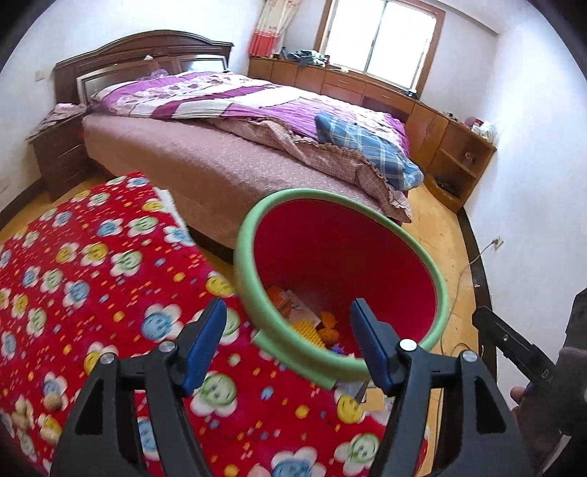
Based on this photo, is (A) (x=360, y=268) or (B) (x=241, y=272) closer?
(B) (x=241, y=272)

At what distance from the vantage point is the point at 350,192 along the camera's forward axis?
0.566 meters

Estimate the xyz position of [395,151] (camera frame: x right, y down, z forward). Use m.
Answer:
(0.368, -0.320, 0.686)

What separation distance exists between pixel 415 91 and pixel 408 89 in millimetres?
92

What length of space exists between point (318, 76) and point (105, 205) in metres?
2.935

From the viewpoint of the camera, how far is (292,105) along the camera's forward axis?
1.097 meters

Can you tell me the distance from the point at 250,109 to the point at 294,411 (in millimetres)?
869

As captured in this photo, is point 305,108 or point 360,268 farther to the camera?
point 305,108

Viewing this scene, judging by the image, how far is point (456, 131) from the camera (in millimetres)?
1635

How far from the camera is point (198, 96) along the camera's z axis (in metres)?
1.077

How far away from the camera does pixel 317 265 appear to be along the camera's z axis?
379 mm

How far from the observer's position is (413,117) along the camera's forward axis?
2.030 meters

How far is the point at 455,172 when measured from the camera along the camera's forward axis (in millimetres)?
1825

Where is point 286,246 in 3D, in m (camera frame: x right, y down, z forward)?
(-0.006, 0.006, 0.327)

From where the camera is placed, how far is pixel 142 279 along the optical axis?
7.28 inches

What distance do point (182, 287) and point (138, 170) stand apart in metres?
0.874
